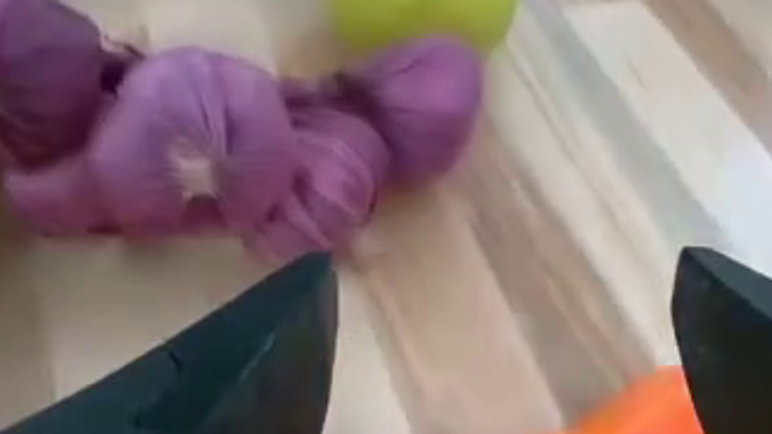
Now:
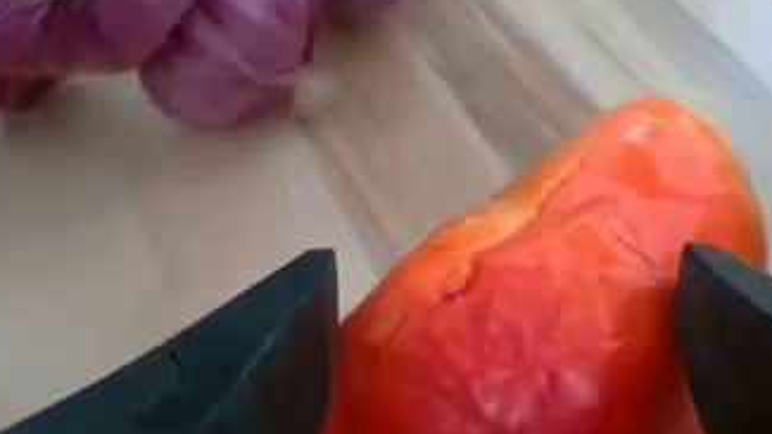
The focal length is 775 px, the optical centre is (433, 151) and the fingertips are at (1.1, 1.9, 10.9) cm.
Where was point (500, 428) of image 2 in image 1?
out of view
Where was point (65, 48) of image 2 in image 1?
[190, 222]
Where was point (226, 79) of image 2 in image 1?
[301, 240]
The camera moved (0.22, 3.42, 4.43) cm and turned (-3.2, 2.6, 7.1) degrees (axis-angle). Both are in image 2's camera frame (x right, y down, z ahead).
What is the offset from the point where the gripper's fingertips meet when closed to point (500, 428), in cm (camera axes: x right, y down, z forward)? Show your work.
In image 1: out of view, so can't triangulate
Depth ≈ 9.5 cm
Right of the camera = (x - centre x) · depth / focal length = (500 - 433) · 9.5 / 775 = 0.8 cm
Down from the camera = (y - centre y) · depth / focal length = (428 - 151) · 9.5 / 775 = 3.4 cm
Offset = (right, down, depth) - fingertips = (0.8, 3.4, 9.5) - (1.1, 1.9, 10.9) = (-0.3, 1.5, -1.4) cm
Would the fingertips close on that exact spot? yes
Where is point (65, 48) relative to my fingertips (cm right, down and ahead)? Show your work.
In image 1: (190, 222)
Lens distortion: small
Corrected for the turn = (190, 222) rotated by (3.2, -2.6, -7.1) degrees = (160, 211)
Shift in y = 211 - 48 = 163 px
Pixels from centre = 211 - 151 = 60 px
Depth = (focal length · move down - pixels from centre · move ahead) / shift = (775 · 3.42 - 60 · 4.43) / 163 = (2650.5 - 265.8) / 163 = 2384.7 / 163 = 14.6 cm
Right of the camera = (x - centre x) · depth / focal length = (65 - 433) · 14.6 / 775 = -6.9 cm
Down from the camera = (y - centre y) · depth / focal length = (48 - 151) · 14.6 / 775 = -1.9 cm
Offset = (right, down, depth) - fingertips = (-6.9, -1.9, 14.6) - (1.1, 1.9, 10.9) = (-8.0, -3.8, 3.7) cm
Would the fingertips close on that exact spot? no
